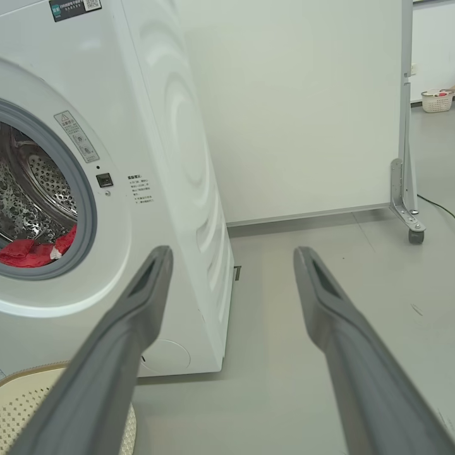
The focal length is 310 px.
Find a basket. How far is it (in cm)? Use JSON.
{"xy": [9, 403], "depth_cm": 58.4}
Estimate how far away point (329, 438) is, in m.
0.497
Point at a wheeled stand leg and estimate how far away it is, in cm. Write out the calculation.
Position in the image: (416, 226)
Opposite edges: (391, 168), (416, 243)
Span in the image = sqrt((416 - 391)^2 + (243 - 168)^2) = 79 px
Physical span ≈ 24.5 cm
Distance from the camera = focal length * physical span / span in the image = 310 * 24.5 / 79 = 96.1 cm
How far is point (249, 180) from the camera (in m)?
1.018
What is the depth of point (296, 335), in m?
0.706
